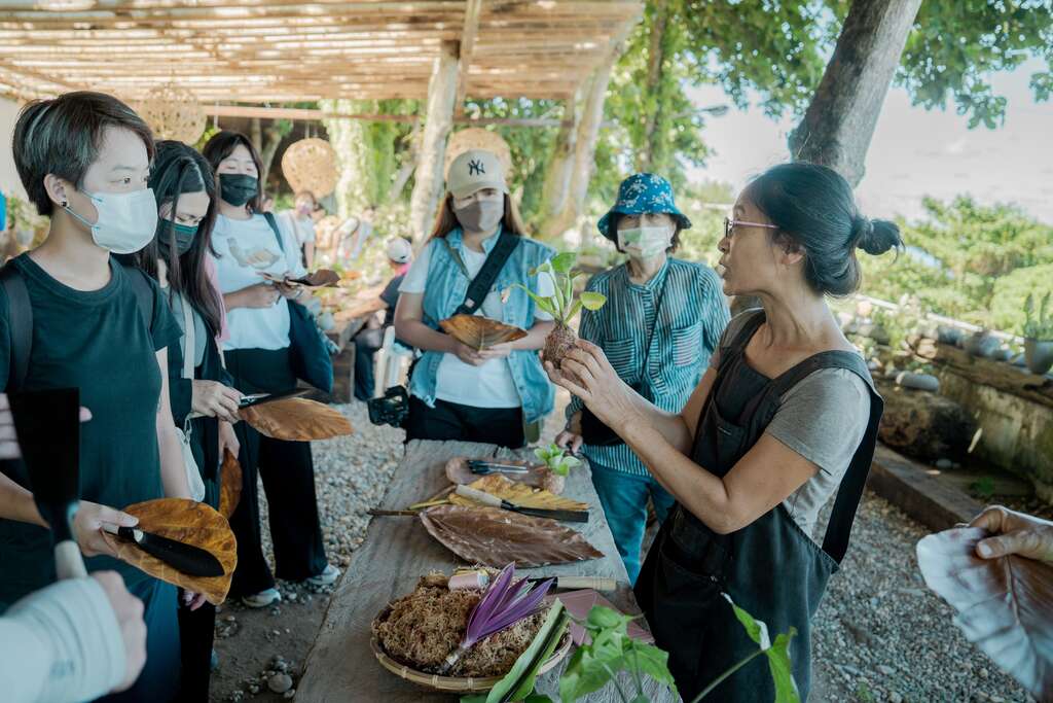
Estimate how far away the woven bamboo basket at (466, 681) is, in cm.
119.7
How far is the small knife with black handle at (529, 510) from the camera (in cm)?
199.3
